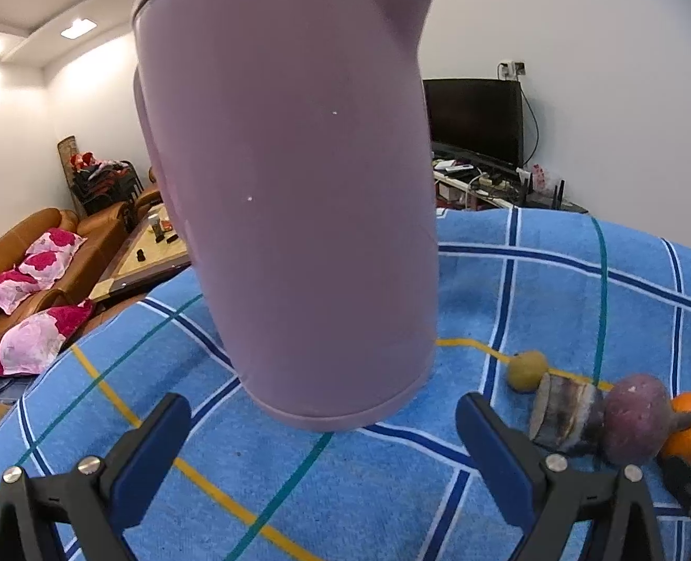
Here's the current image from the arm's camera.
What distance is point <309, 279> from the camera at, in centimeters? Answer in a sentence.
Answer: Measured from the camera, point <309, 279> is 11.7 cm away.
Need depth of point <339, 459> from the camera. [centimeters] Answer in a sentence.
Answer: Relative to the camera, point <339, 459> sits at a depth of 14.7 cm.
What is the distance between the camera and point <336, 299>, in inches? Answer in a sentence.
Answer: The camera sees point <336, 299> at a depth of 4.9 in.
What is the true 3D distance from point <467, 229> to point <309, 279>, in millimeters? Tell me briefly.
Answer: Straight-line distance, point <467, 229> to point <309, 279>: 172 mm.
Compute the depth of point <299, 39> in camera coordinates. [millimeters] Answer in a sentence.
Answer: In camera coordinates, point <299, 39> has a depth of 75 mm.
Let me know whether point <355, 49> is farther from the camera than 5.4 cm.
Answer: Yes.
